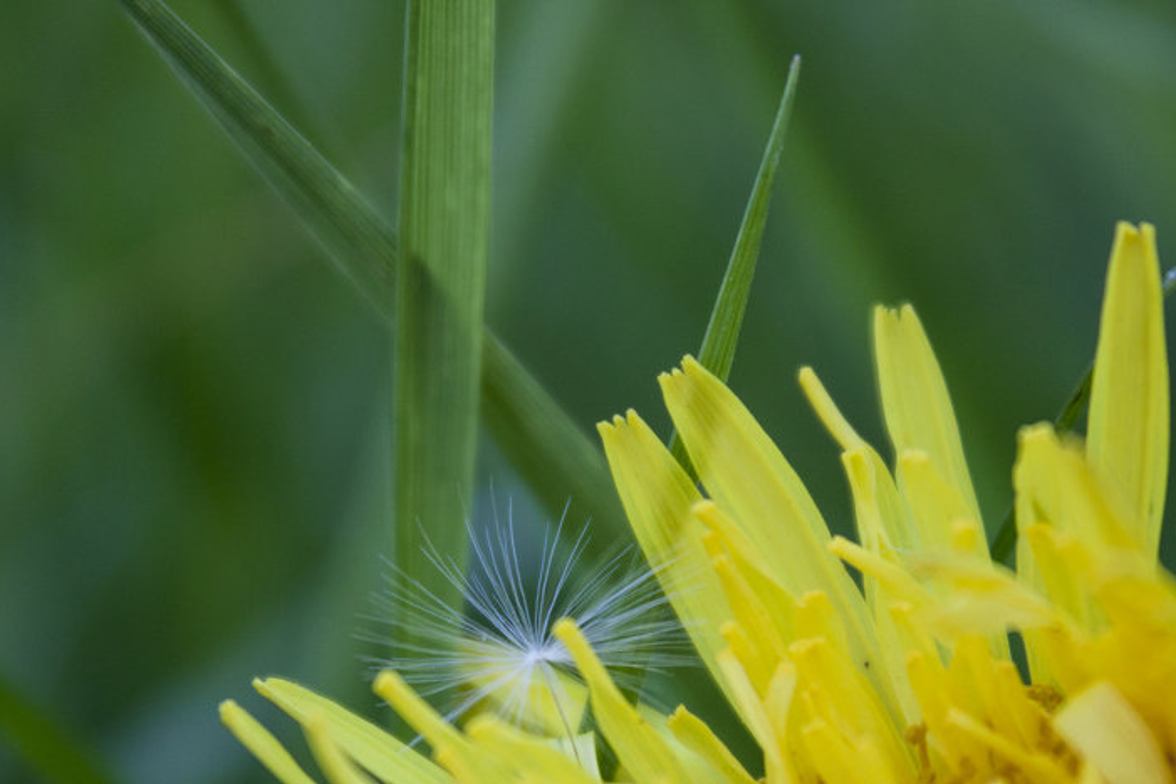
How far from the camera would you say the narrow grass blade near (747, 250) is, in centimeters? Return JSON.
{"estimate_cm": 6.0}
